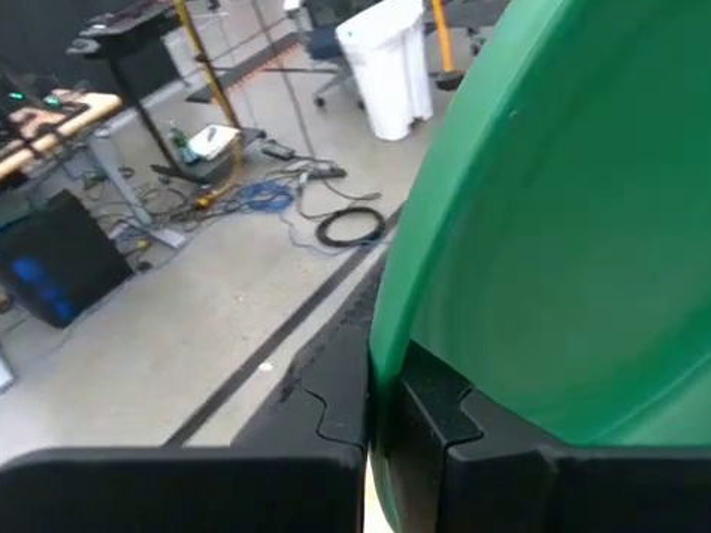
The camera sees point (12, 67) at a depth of 215 cm.
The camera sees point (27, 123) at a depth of 211 cm.
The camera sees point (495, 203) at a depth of 11 cm.
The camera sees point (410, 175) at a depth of 258 cm.
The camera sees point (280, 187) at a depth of 285 cm.
